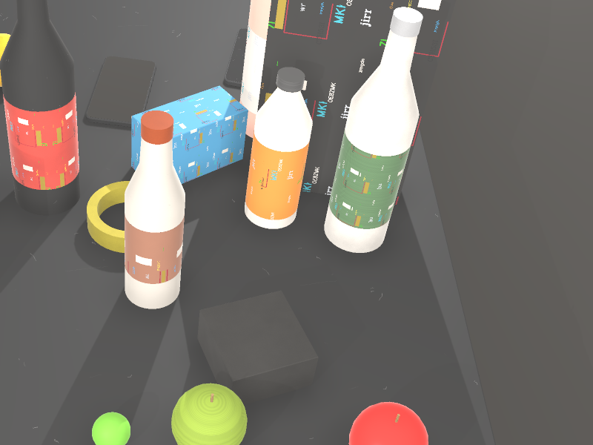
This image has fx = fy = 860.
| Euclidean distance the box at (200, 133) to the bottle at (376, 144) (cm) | 23.9 |
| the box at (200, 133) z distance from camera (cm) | 104.5 |
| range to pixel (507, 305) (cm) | 144.0 |
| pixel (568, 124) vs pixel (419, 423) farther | pixel (568, 124) |
